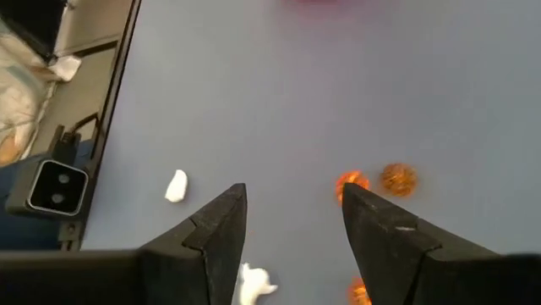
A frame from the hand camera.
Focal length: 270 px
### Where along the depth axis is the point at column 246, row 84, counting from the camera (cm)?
26.9cm

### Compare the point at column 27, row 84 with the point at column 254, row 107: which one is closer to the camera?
The point at column 254, row 107

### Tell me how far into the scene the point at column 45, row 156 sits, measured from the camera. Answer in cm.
25.1cm

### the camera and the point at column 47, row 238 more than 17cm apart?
Yes

